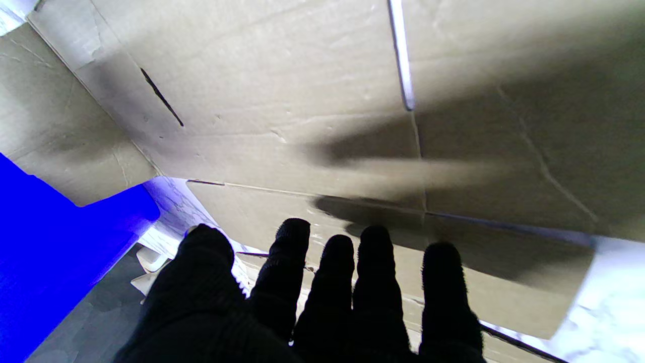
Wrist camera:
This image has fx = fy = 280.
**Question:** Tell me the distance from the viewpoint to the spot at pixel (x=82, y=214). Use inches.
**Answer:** 12.3 inches

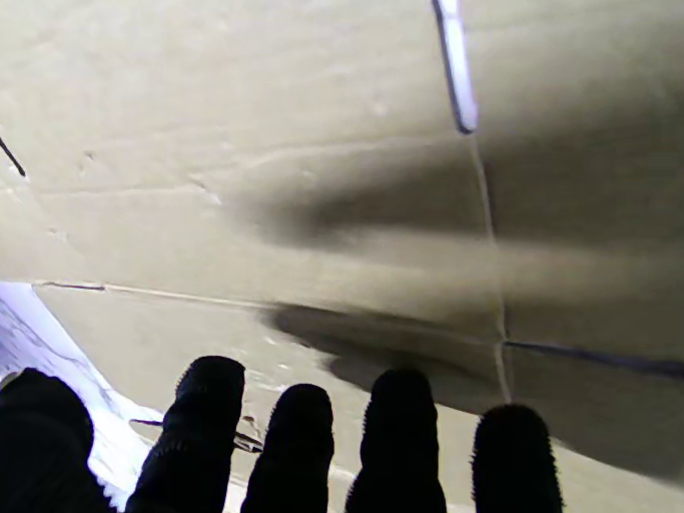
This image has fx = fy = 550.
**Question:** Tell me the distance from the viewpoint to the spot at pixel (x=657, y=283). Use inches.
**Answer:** 4.4 inches

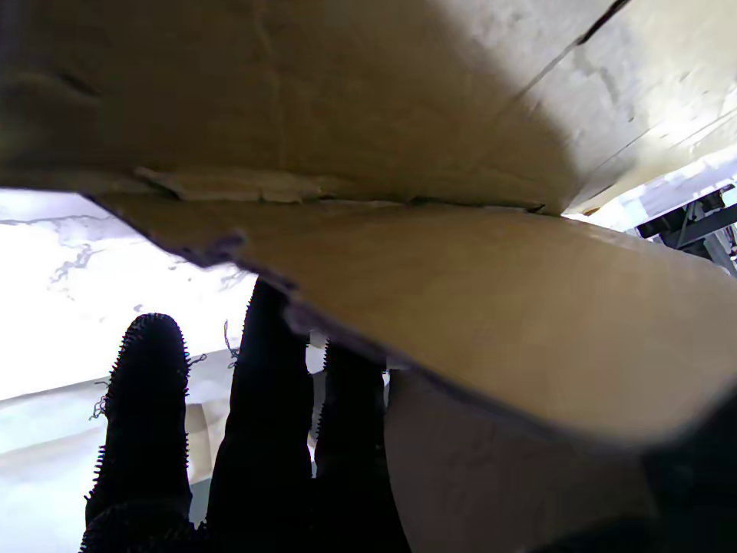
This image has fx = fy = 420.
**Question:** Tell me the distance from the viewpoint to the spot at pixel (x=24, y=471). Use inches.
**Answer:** 18.0 inches

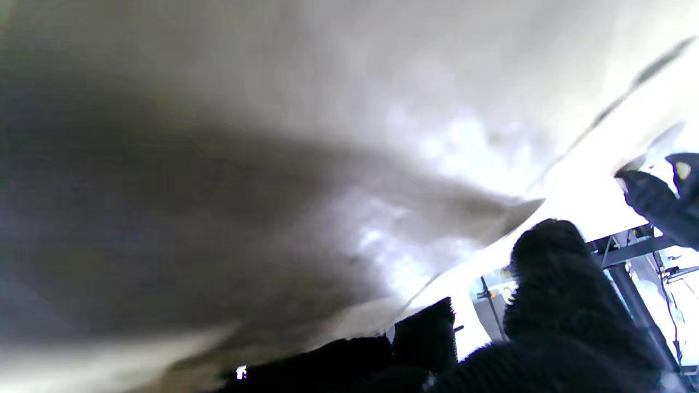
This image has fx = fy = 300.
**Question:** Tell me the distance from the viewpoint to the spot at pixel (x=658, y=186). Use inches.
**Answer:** 6.6 inches

